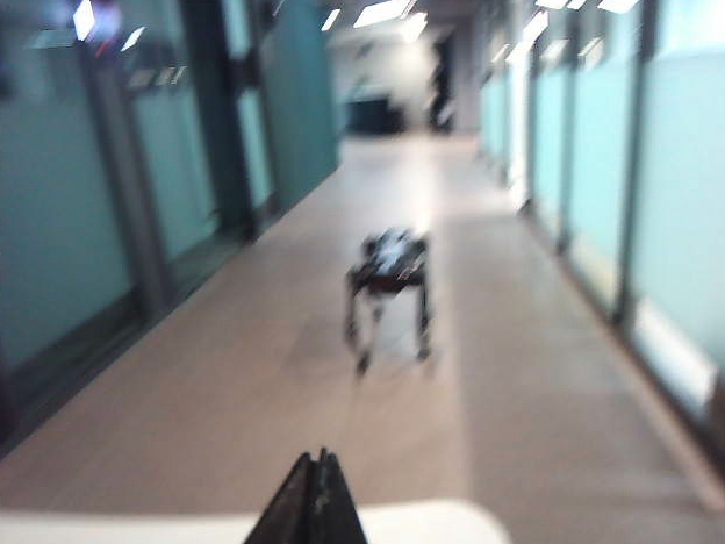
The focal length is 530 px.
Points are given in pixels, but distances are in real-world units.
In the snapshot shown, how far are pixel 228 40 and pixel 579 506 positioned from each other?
3743 mm

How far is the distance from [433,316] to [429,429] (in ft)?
3.129

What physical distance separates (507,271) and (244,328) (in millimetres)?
1639

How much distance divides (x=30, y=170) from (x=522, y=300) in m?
2.324

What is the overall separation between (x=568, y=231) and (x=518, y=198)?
158.4cm

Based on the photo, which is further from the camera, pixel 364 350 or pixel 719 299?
pixel 364 350

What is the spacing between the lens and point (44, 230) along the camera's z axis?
207.1 cm

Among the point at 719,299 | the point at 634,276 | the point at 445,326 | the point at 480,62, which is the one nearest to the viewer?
the point at 719,299

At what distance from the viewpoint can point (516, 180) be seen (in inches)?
192.34

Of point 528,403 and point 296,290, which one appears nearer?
point 528,403

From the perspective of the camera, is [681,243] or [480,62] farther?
[480,62]

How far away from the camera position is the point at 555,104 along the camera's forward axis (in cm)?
339.3

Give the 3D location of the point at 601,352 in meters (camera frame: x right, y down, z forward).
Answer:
(1.022, 0.346, 2.257)

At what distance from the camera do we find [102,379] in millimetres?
2318

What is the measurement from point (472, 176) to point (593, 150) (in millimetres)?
3471

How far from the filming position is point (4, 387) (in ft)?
6.019

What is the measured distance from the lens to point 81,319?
2.282m

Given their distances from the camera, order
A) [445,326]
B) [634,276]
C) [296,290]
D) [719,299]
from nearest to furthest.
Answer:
[719,299] < [634,276] < [445,326] < [296,290]

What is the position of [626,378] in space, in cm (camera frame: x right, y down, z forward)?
(103.4, 41.6, 206.3)

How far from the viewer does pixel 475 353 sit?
7.594ft

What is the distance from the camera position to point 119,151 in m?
2.544

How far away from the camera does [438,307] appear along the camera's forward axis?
111.30 inches

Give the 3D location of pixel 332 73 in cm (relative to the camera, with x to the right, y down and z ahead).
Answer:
(-32.8, -219.9, 588.4)
